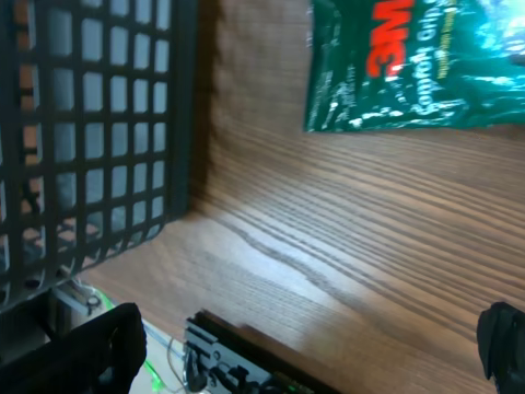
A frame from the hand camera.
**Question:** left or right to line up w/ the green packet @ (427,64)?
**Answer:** right

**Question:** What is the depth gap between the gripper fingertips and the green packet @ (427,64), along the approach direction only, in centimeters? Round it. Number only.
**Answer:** 18

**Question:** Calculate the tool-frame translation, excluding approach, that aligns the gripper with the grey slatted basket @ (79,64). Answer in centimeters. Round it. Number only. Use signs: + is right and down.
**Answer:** -17, -5

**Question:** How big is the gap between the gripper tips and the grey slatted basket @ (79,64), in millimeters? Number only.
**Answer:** 258

